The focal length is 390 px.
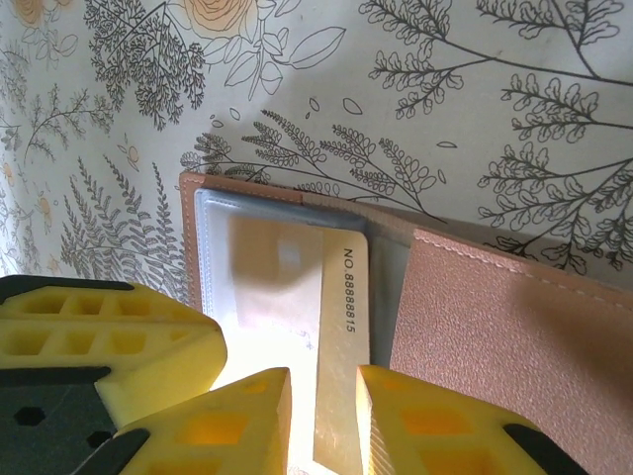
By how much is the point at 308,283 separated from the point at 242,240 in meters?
0.03

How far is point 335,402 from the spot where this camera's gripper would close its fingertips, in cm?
3.2

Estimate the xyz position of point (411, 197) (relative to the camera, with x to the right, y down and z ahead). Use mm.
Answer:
(25, -11, 106)

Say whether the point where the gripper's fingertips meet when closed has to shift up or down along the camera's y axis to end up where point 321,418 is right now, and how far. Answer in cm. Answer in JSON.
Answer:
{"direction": "down", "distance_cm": 2.3}

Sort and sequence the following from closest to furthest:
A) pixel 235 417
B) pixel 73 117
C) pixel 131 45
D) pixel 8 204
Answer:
pixel 235 417 < pixel 131 45 < pixel 73 117 < pixel 8 204

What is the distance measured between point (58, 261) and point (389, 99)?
26.6cm

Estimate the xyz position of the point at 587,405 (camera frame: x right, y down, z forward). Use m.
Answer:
(0.057, 0.036, 0.081)

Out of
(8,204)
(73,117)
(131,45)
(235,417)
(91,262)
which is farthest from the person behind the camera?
(8,204)

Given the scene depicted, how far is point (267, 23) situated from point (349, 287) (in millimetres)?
85

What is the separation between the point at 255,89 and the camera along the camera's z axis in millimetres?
128

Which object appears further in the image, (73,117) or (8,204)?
(8,204)

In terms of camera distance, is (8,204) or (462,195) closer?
(462,195)

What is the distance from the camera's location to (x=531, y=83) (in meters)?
0.08

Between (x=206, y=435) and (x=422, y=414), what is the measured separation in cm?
4.0

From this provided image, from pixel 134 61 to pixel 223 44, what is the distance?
0.06m

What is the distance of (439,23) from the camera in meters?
0.09

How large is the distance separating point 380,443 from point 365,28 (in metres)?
0.10

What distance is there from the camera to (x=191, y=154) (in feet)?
0.51

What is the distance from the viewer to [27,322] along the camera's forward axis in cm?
10.5

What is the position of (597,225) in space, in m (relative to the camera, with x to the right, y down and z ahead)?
(0.060, -0.003, 0.083)

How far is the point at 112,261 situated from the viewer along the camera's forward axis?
220mm

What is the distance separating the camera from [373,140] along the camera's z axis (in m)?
0.11

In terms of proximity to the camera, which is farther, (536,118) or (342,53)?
(342,53)

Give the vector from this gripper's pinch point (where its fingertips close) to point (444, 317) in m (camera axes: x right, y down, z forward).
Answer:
(0.030, -0.016, 0.003)

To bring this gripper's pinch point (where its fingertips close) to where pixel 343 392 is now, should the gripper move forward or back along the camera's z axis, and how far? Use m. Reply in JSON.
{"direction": "forward", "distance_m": 0.025}

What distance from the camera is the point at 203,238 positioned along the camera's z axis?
5.91 inches

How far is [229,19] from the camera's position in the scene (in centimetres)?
12.7
